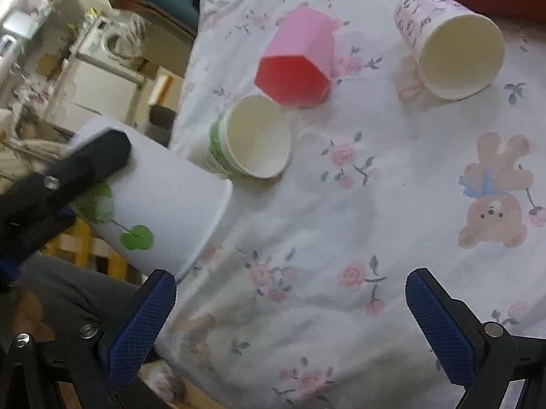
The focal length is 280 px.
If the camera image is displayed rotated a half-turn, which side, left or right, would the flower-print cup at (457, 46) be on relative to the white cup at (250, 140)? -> Left
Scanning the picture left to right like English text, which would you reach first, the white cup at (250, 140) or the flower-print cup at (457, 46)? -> The white cup
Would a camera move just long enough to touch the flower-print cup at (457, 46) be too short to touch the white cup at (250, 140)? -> Yes
